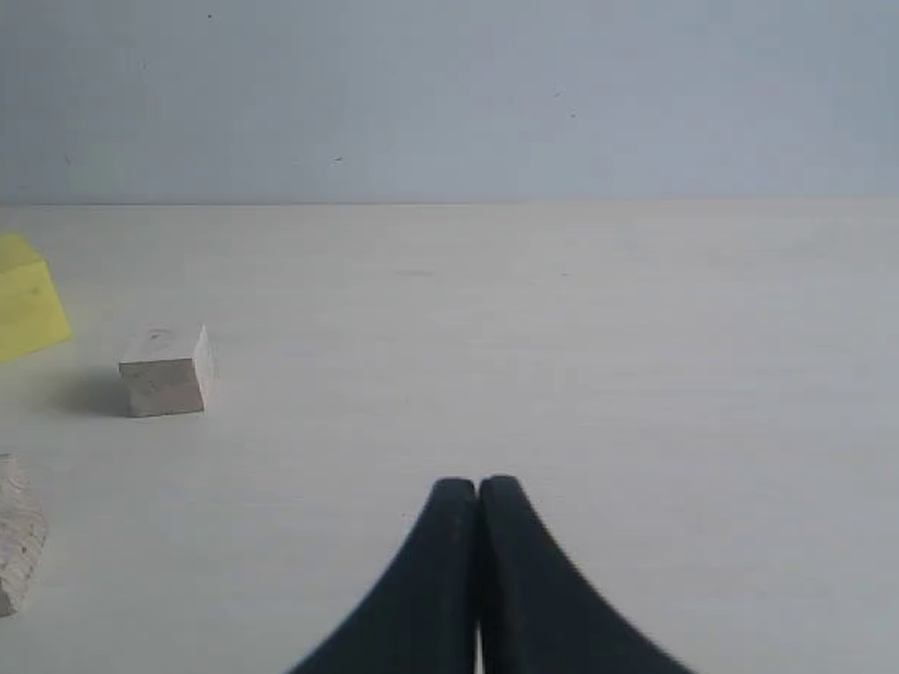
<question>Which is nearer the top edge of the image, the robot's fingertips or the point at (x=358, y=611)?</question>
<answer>the robot's fingertips</answer>
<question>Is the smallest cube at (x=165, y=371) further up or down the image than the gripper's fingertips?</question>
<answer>up</answer>
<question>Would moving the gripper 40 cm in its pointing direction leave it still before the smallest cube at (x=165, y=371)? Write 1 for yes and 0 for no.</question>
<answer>0</answer>
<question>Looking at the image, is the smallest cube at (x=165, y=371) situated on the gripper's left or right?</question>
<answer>left</answer>
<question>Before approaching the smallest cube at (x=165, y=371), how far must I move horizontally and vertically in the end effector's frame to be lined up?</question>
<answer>17.0 cm left, 9.6 cm down</answer>
